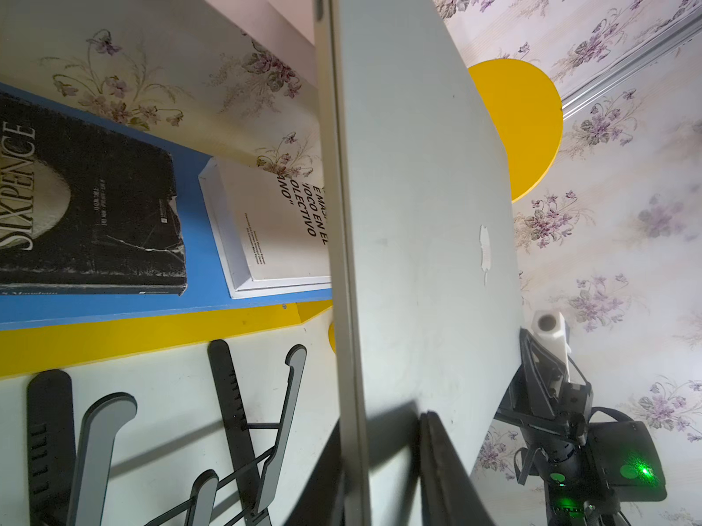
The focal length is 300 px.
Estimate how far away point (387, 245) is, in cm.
8.7
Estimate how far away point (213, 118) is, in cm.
40.7
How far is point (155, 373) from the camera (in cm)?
36.9
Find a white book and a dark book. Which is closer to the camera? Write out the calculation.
White book: pixel (267, 216), depth ≈ 37.3 cm
Dark book: pixel (77, 227), depth ≈ 23.3 cm
Compare the depths: 23.3 < 37.3
Closer: dark book
